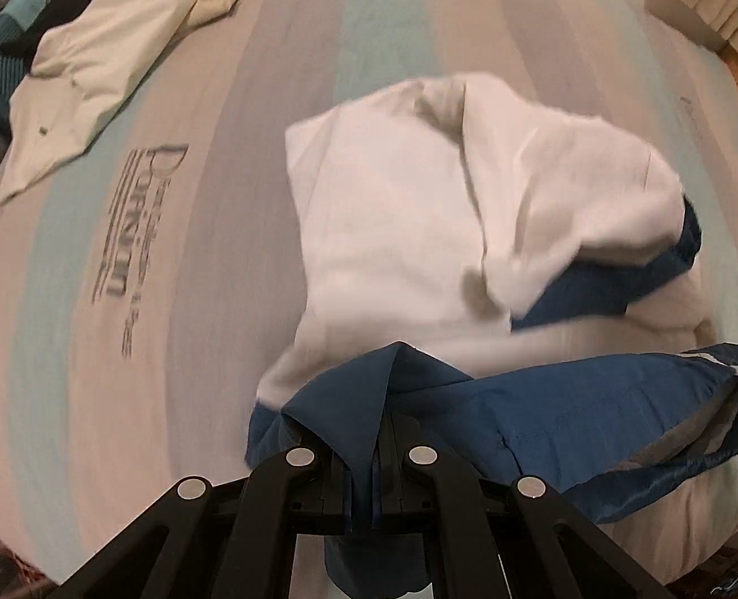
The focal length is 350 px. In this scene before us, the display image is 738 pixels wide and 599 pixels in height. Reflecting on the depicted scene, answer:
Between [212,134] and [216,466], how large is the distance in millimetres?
376

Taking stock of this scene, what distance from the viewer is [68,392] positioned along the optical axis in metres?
0.270

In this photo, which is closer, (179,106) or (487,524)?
(487,524)

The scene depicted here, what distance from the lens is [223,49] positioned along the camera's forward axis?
0.400 metres

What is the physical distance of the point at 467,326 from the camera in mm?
269

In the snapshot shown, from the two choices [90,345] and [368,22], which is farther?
[368,22]

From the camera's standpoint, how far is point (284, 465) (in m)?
0.072

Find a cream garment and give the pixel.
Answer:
(103,63)

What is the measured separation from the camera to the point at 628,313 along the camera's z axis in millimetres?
288

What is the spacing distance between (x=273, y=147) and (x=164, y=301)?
20.8cm

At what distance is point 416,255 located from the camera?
26.0 cm

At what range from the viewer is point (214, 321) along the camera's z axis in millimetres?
299

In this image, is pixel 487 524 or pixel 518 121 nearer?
pixel 487 524

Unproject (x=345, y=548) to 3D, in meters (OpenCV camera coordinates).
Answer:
(-0.006, 0.074, 0.083)

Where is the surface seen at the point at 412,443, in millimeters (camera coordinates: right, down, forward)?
(11, 38, 84)

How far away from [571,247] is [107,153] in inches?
21.68

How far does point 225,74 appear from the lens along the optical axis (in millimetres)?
386

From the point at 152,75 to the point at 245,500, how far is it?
2.025 feet
